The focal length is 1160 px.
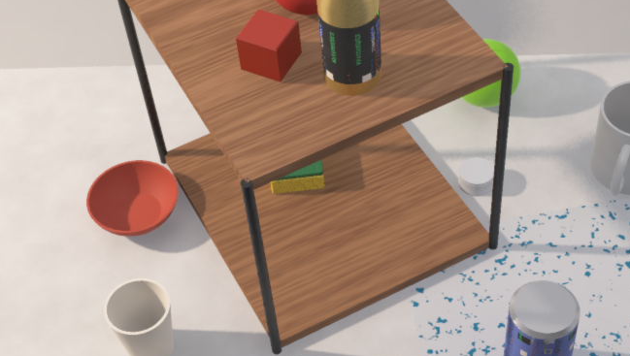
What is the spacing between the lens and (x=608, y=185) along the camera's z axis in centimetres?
133.0

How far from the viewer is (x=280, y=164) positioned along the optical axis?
1019 millimetres

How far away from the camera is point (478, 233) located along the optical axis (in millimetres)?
1289

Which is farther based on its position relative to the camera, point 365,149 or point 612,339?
point 365,149

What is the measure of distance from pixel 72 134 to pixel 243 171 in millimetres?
495

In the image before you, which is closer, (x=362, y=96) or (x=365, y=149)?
(x=362, y=96)

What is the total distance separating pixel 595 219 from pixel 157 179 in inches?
19.96

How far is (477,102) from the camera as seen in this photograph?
1.394 metres

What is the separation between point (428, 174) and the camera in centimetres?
134.7

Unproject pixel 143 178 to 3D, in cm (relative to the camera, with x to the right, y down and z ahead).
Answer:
(-20.5, 0.1, 137.2)

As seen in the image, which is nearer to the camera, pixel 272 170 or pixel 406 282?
pixel 272 170

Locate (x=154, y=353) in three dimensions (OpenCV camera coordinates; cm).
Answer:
(-16.7, 18.3, 120.0)

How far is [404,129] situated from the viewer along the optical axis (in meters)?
1.394

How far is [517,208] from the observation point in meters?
1.325

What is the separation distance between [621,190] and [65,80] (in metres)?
0.714

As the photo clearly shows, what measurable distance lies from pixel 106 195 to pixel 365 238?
31.3cm

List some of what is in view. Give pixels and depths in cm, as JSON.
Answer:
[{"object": "cup", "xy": [139, 314], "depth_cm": 123.0}, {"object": "cylinder", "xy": [476, 177], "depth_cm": 132.9}, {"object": "can", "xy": [540, 339], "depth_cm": 107.9}]

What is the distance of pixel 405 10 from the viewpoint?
1134mm
